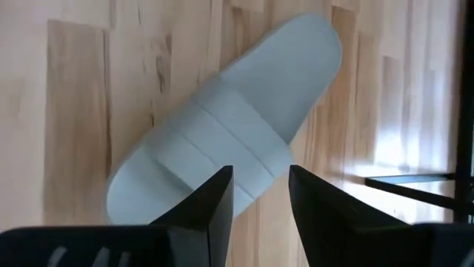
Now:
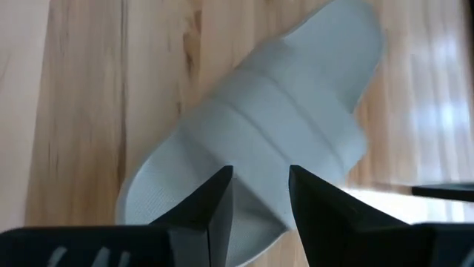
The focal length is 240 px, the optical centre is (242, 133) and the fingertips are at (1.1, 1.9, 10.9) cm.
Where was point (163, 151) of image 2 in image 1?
[135, 159]
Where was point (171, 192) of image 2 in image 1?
[146, 191]
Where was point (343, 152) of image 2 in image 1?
[271, 167]
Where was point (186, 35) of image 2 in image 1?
[158, 57]
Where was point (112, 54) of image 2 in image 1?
[98, 77]
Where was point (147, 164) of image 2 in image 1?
[122, 169]
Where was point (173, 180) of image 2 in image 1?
[146, 182]
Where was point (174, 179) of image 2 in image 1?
[147, 181]
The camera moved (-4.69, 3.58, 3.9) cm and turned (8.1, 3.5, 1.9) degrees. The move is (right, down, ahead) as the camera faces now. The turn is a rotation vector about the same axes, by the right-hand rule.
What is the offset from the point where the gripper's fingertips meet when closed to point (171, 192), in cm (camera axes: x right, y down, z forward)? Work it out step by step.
Same point in image 1: (146, 191)
Lens distortion: small
Corrected for the turn = (146, 191) rotated by (-8.1, -3.5, -1.9) degrees = (126, 234)
Shift in x = 126 − 171 = -45 px
Pixels from centre = 126 − 242 = -116 px
Depth = (focal length × move right − pixels from centre × move ahead) / shift = (240 × (-4.69) − (-116) × 3.9) / (-45) = (-1125.6 − (-452.4)) / (-45) = -673.2 / (-45) = 15.0 cm
Right of the camera = (x − centre x) × depth / focal length = (171 − 242) × 15.0 / 240 = -4.4 cm
Down from the camera = (y − centre y) × depth / focal length = (192 − 133) × 15.0 / 240 = 3.7 cm
Offset = (right, down, depth) − fingertips = (-4.4, 3.7, 15.0) − (1.1, 1.9, 10.9) = (-5.5, 1.8, 4.1) cm
Between the fingers? no
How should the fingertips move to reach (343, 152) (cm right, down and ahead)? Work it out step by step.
Same point in image 1: (271, 167)
Lens distortion: small
Corrected for the turn = (271, 167) rotated by (-8.1, -3.5, -1.9) degrees = (259, 201)
Shift in x = 259 − 343 = -84 px
Pixels from centre = 259 − 242 = 17 px
Depth = (focal length × move right − pixels from centre × move ahead) / shift = (240 × (-4.69) − 17 × 3.9) / (-84) = (-1125.6 − 66.3) / (-84) = -1191.9 / (-84) = 14.2 cm
Right of the camera = (x − centre x) × depth / focal length = (343 − 242) × 14.2 / 240 = 6.0 cm
Down from the camera = (y − centre y) × depth / focal length = (152 − 133) × 14.2 / 240 = 1.1 cm
Offset = (right, down, depth) − fingertips = (6.0, 1.1, 14.2) − (1.1, 1.9, 10.9) = (4.9, -0.8, 3.3) cm
Between the fingers? no
